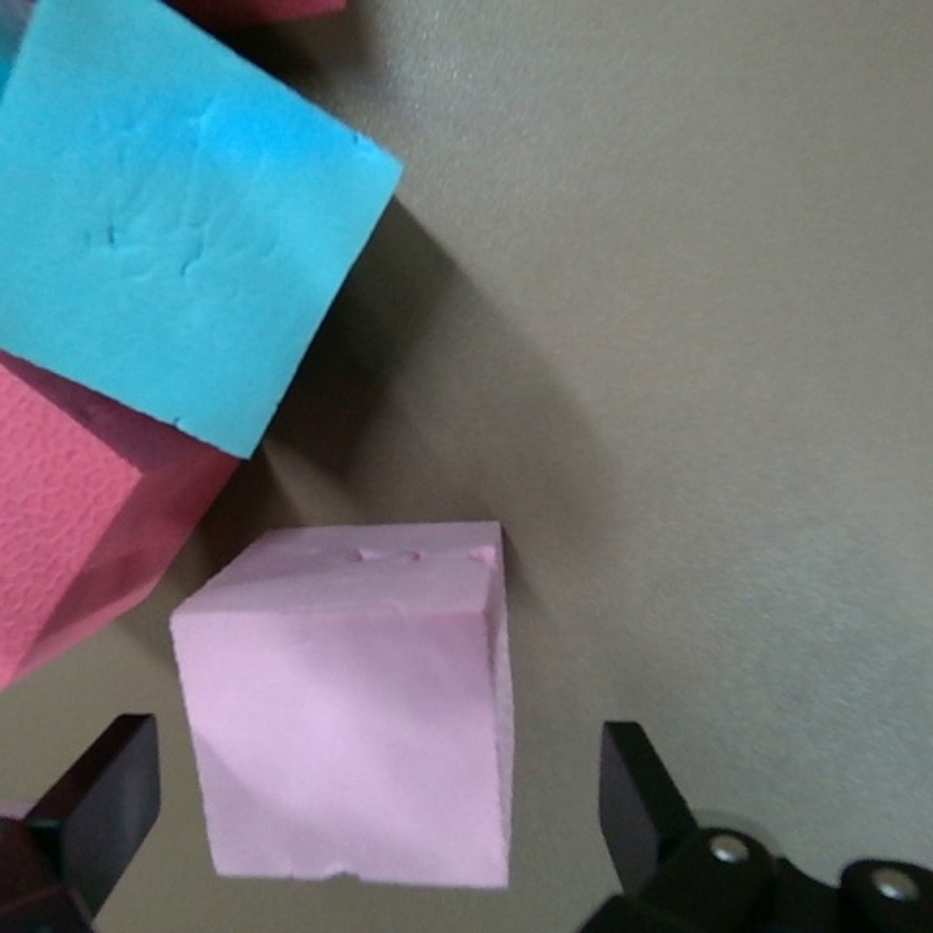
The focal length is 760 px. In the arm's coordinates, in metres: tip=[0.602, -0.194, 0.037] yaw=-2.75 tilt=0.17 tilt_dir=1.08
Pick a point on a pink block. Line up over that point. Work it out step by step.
Pink block: at (346, 681)
Spot straight below the gripper: (380, 759)
Offset right in the picture ~ -0.002 m
Offset up in the picture ~ 0.026 m
Picture right, in the arm's axes = (cos(yaw), sin(yaw)) = (cos(-2.75), sin(-2.75)) = (-0.924, -0.382)
Picture up, in the arm's axes = (-sin(yaw), cos(yaw)) = (0.382, -0.924)
Move = offset right * picture right + offset up * picture up = -0.002 * (-0.924, -0.382) + 0.026 * (0.382, -0.924) = (0.012, -0.023) m
Target = tip + move = (0.602, -0.194) + (0.012, -0.023) = (0.614, -0.217) m
Length of the move = sqrt(0.012**2 + (-0.023)**2) = 0.026 m
Lined up to begin with (within 0.02 m)? 0.026 >= 0.02, so no
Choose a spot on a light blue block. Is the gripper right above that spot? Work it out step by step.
Light blue block: at (164, 222)
Spot straight below the gripper: (380, 759)
Offset right in the picture ~ -0.028 m
Offset up in the picture ~ 0.110 m
Picture right, in the arm's axes = (cos(yaw), sin(yaw)) = (cos(-2.75), sin(-2.75)) = (-0.924, -0.382)
Picture up, in the arm's axes = (-sin(yaw), cos(yaw)) = (0.382, -0.924)
Move = offset right * picture right + offset up * picture up = -0.028 * (-0.924, -0.382) + 0.110 * (0.382, -0.924) = (0.068, -0.091) m
Target = tip + move = (0.602, -0.194) + (0.068, -0.091) = (0.670, -0.285) m
Length of the move = sqrt(0.068**2 + (-0.091)**2) = 0.114 m
Lined up (within 0.02 m)? 0.114 >= 0.02, so no
